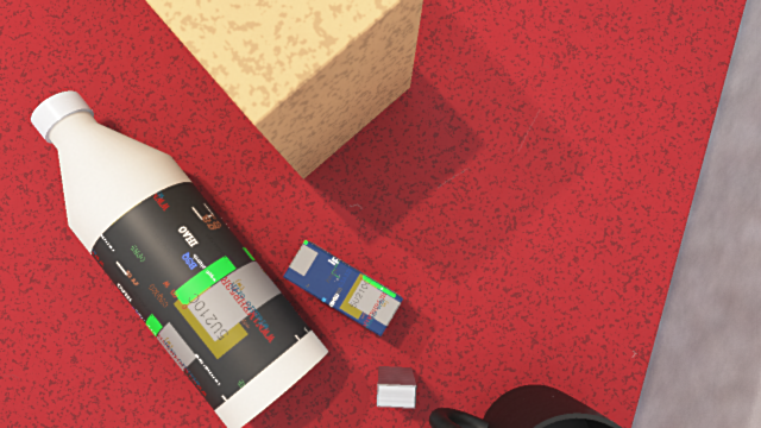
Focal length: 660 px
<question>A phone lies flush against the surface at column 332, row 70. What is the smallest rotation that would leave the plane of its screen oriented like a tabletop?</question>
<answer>90 degrees</answer>
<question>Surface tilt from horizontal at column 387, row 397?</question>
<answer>0 degrees</answer>
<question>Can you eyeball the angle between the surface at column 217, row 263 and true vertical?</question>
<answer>50 degrees</answer>
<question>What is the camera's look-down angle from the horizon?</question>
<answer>85 degrees</answer>
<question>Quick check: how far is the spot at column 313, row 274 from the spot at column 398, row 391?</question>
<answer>7.9cm</answer>
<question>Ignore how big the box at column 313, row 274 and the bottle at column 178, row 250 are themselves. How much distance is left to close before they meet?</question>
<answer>0.7cm</answer>
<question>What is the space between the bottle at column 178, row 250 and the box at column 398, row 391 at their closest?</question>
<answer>3.0cm</answer>
